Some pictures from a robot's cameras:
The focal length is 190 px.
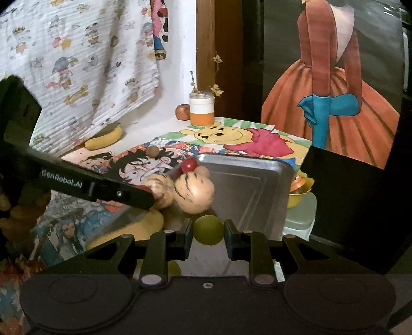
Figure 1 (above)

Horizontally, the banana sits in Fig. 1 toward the left.
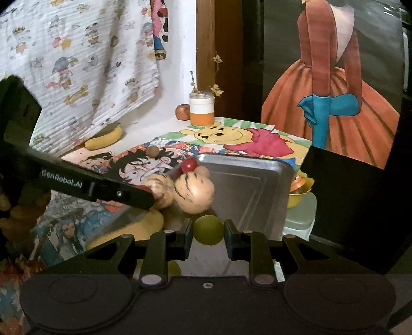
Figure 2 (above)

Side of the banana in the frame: left.
